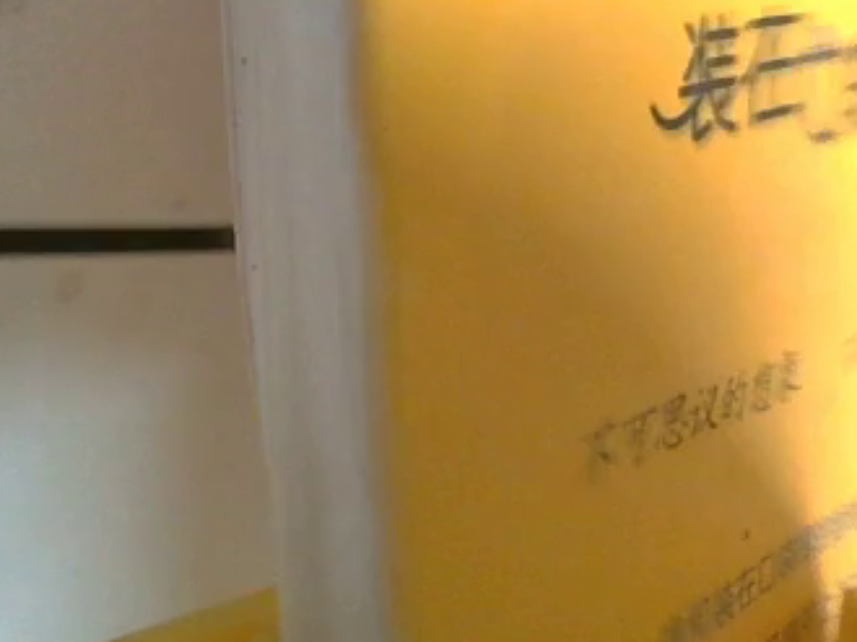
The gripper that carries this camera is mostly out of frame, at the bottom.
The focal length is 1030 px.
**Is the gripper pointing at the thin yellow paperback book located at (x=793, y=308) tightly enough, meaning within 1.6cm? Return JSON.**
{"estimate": false}

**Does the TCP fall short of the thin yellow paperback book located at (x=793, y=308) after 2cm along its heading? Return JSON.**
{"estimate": false}

